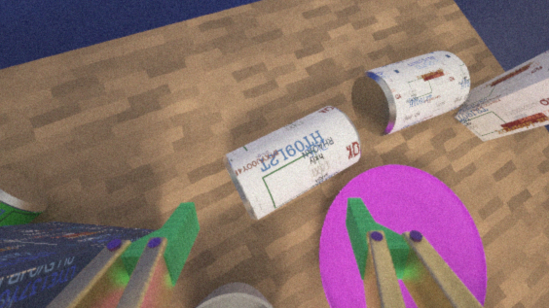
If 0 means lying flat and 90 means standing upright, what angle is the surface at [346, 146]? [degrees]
26 deg.
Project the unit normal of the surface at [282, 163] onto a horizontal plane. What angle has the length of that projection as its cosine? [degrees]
88 deg.
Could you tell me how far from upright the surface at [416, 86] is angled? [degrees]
82 deg.
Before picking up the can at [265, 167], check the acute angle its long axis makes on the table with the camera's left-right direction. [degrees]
28 deg.
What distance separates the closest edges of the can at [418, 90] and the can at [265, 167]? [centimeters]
3.8cm.
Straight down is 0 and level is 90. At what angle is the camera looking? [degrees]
13 deg.
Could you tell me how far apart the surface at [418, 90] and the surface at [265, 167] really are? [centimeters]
17.0cm.
